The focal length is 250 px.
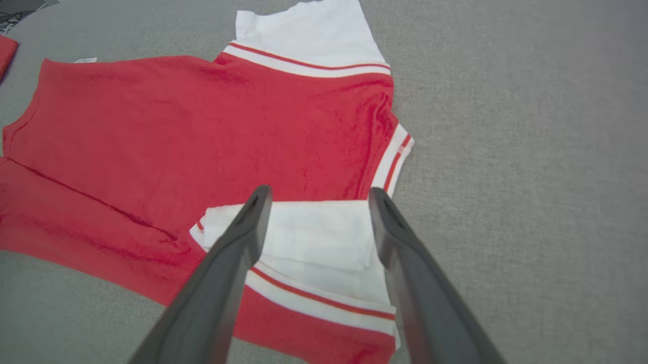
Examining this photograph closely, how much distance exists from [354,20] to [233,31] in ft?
0.440

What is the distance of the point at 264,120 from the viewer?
8.64 inches

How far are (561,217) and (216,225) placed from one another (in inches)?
9.66

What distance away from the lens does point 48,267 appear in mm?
220

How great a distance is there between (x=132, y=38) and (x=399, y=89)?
33.3 centimetres

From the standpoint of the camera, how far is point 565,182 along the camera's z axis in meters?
0.170

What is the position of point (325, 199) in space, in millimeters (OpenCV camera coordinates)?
(2, 16, 189)

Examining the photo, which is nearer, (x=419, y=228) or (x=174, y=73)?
(x=419, y=228)

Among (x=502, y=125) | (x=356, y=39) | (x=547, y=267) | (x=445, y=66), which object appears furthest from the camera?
(x=356, y=39)

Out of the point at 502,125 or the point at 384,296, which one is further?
the point at 502,125

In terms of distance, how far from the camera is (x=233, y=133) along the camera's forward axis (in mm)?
220

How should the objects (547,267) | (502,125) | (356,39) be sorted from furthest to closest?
(356,39) → (502,125) → (547,267)

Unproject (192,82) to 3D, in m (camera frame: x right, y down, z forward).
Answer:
(-0.132, -0.098, 0.249)

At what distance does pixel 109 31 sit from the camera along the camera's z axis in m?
0.325

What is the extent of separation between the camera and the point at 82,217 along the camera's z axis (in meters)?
0.225

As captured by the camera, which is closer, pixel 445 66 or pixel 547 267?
pixel 547 267

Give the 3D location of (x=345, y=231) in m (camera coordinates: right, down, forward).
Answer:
(0.015, 0.036, 0.168)

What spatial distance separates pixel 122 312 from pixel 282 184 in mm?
171

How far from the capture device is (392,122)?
189 millimetres

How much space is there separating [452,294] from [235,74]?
0.253 m

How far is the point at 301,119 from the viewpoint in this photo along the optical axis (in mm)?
213

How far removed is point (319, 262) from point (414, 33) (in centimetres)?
22.4

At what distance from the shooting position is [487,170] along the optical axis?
0.589ft
